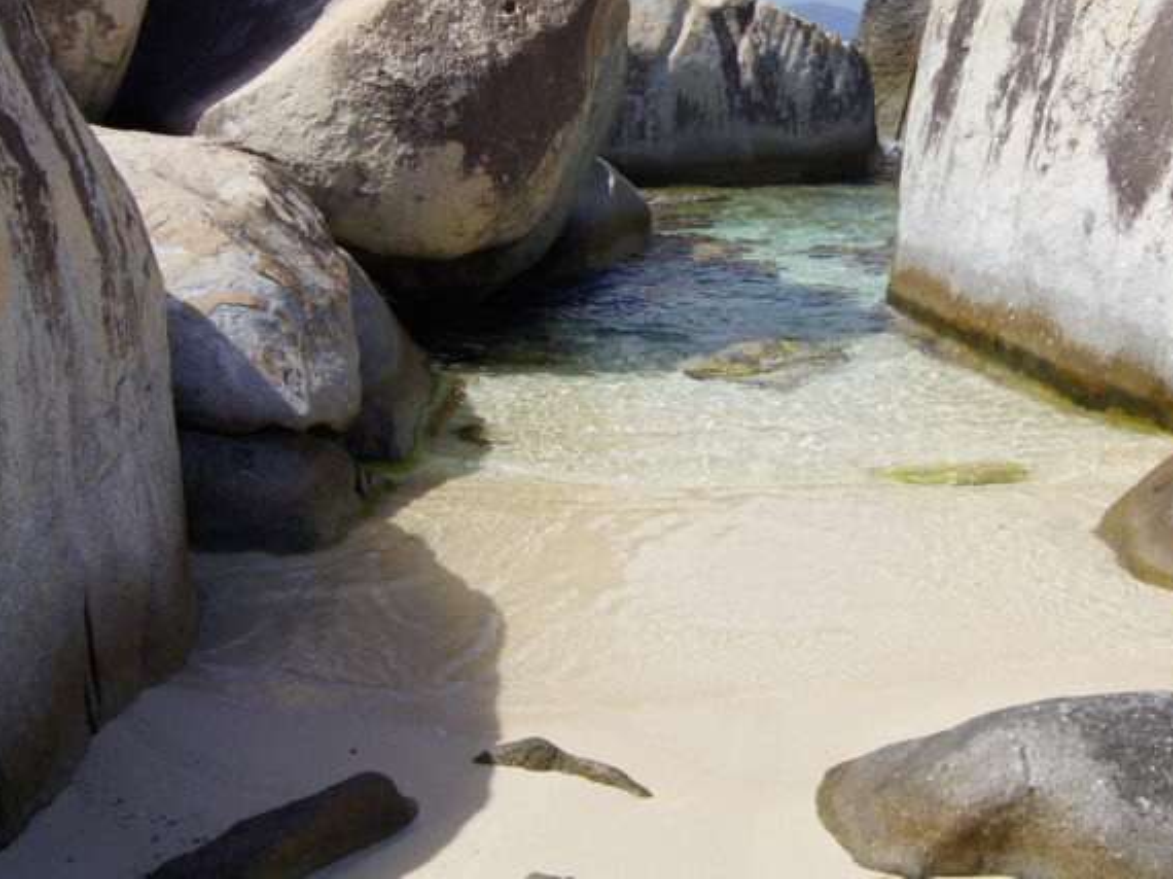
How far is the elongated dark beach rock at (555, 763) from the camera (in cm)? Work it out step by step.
Opposite edges: (476, 755), (651, 791)
Real size: about 38.3 cm
Size in the image = sqrt((651 - 476)^2 + (791 - 755)^2) = 179 px
Focal length: about 1440 px
Distance = focal length * real size / size in the image = 1440 * 38.3 / 179 = 308.1 cm
